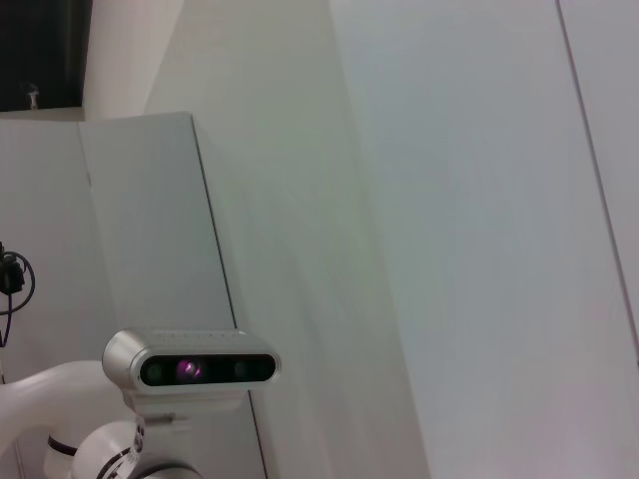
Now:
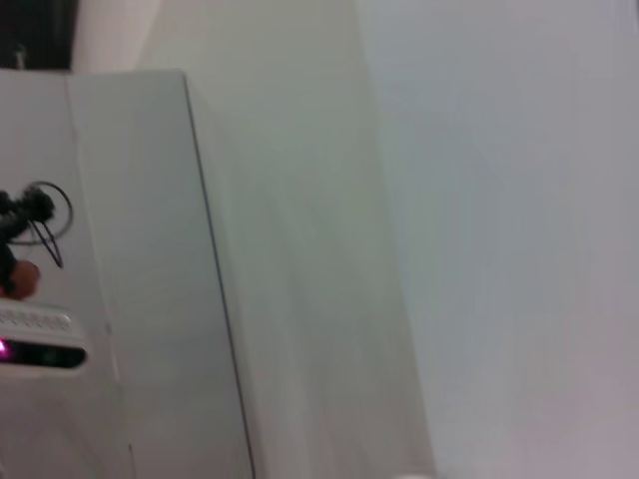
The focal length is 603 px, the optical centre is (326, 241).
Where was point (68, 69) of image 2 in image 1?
[80, 107]
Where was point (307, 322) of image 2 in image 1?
[312, 355]
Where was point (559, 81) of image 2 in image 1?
[517, 151]
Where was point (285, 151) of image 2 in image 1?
[286, 192]
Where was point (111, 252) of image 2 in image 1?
[124, 290]
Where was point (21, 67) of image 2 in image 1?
[34, 107]
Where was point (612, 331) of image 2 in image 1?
[574, 374]
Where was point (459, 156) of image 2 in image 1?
[437, 211]
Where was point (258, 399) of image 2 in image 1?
[268, 429]
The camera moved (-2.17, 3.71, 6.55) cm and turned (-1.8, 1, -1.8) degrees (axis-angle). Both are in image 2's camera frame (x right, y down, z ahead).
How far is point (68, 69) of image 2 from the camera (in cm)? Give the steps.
Match in image 1: (80, 107)
Lens distortion: small
Corrected for the turn = (80, 107) rotated by (1.8, -1, 1.8) degrees = (70, 78)
Parallax in y = 78 − 69 = 9 px, too small to triangulate
Depth by eye ≈ 407.7 cm
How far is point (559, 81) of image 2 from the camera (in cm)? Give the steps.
Match in image 1: (517, 151)
Lens distortion: small
Corrected for the turn = (517, 151) rotated by (1.8, -1, 1.8) degrees = (509, 138)
Parallax in y = 138 − 81 = 57 px
Pixels from centre = 138 − 241 = -103 px
Depth = (focal length × move down − pixels from centre × move ahead) / parallax = (603 × 3.71 − (-103) × 6.55) / 57 = (2237.13 − (-674.65)) / 57 = 2911.78 / 57 = 51.1 cm
